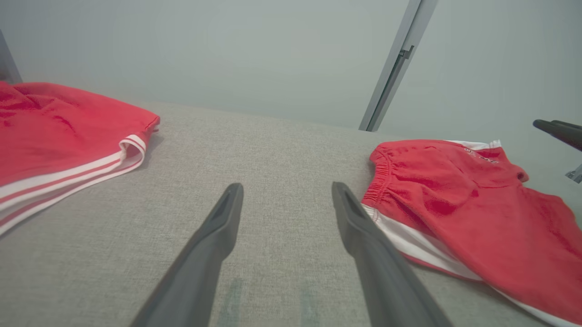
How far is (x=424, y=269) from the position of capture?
185mm

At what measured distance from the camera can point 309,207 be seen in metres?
0.215

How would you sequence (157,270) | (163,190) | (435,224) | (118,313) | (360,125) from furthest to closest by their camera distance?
(360,125)
(163,190)
(435,224)
(157,270)
(118,313)

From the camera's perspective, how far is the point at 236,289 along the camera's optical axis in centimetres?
14.9

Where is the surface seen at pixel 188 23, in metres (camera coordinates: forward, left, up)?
(0.514, 0.244, 0.356)

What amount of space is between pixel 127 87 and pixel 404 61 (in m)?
0.766

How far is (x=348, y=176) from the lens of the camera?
0.267 m

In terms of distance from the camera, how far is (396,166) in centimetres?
23.9

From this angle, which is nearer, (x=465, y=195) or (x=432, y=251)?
(x=432, y=251)

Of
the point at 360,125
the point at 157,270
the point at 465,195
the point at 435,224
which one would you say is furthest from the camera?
the point at 360,125

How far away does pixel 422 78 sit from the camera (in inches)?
25.49

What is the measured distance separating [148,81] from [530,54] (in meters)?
1.095

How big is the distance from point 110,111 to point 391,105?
27.61 inches

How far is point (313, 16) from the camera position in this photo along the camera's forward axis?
0.528m

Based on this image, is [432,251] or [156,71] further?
[156,71]

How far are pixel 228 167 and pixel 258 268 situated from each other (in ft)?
0.387

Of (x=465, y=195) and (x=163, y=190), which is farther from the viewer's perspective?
(x=465, y=195)

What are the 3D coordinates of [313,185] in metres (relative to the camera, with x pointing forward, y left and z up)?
(0.243, -0.024, -0.013)

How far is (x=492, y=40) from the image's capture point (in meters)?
0.589

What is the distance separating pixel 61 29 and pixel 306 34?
1.931ft

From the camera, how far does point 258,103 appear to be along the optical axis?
647 millimetres

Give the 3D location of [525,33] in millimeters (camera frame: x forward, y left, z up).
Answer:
(578, -654, 391)

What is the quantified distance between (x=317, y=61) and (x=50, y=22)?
0.647 metres
